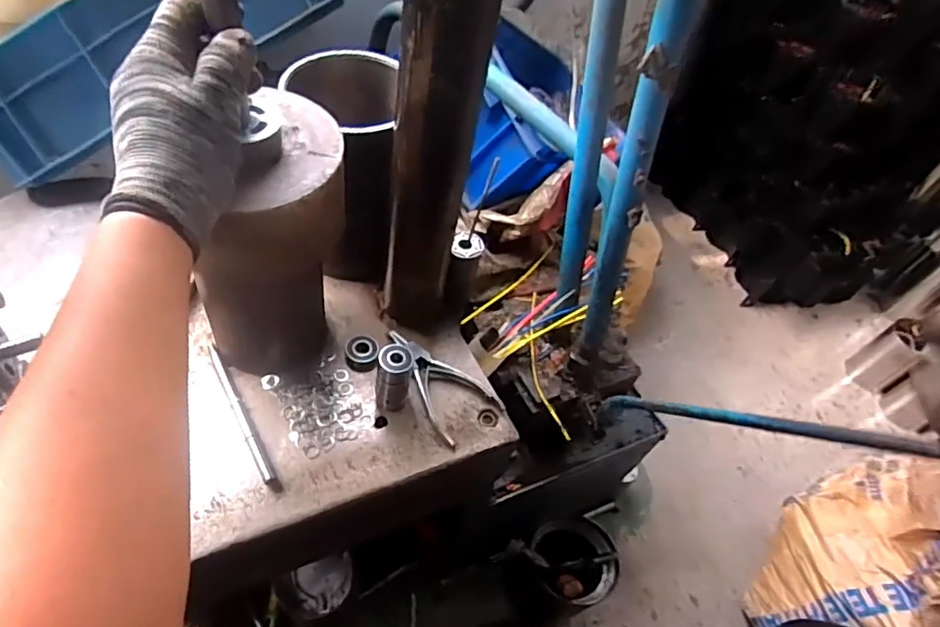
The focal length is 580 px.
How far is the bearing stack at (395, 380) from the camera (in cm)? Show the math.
Edge pixels: (396, 342), (390, 415)
Actual size parallel to the image plane ≈ 6.8 cm
Apparent size = √((396 - 390)² + (415 - 342)²) = 73 px
Depth = focal length × actual size / apparent size = 580 × 6.8 / 73 = 54.0 cm
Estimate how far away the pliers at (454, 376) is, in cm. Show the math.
Edge pixels: (387, 333), (455, 447)
Actual size parallel to the image plane ≈ 12.9 cm
Apparent size = √((455 - 387)² + (447 - 333)²) = 133 px
Depth = focal length × actual size / apparent size = 580 × 12.9 / 133 = 56.3 cm
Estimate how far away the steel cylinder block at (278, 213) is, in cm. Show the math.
Edge pixels: (291, 93), (251, 373)
Actual size parallel to the image plane ≈ 24.5 cm
Apparent size = √((291 - 251)² + (373 - 93)²) = 283 px
Depth = focal length × actual size / apparent size = 580 × 24.5 / 283 = 50.2 cm
